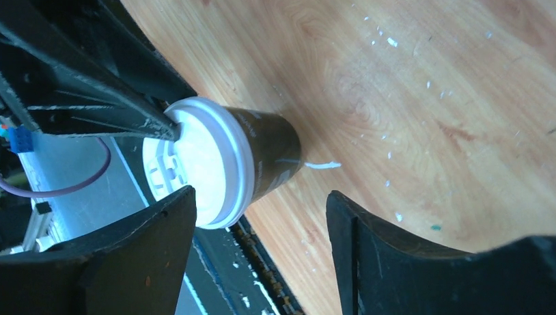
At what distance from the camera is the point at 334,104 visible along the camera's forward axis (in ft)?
0.771

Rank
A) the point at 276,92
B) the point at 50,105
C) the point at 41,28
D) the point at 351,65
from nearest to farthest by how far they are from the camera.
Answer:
the point at 41,28 < the point at 50,105 < the point at 351,65 < the point at 276,92

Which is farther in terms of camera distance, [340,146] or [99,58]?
[340,146]

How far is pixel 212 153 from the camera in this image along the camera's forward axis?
0.171m

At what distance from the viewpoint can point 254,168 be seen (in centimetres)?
18.2

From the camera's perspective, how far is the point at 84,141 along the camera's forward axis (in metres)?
0.507

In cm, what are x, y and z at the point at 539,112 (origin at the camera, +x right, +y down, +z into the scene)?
(14.7, -2.5, 16.5)

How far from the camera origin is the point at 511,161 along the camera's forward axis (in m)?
0.176

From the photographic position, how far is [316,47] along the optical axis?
0.773 feet

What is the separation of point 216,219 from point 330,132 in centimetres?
11.7

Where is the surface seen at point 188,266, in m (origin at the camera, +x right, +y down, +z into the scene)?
(-0.118, 0.145, 0.384)

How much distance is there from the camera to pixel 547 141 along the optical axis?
0.166 metres

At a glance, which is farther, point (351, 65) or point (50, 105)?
point (351, 65)

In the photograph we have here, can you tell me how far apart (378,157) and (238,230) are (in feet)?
0.606

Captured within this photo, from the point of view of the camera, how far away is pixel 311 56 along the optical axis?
24.0cm

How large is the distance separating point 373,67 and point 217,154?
0.129 meters

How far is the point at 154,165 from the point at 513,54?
0.228m

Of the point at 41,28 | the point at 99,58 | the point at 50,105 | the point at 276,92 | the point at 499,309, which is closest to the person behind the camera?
the point at 499,309

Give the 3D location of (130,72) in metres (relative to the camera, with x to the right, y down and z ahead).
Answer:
(-0.098, -0.057, 0.192)

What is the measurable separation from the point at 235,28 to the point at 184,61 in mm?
84

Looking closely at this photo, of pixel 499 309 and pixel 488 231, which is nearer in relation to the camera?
pixel 499 309

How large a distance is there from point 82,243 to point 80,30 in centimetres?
15.6

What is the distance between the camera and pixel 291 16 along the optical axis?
0.244 meters
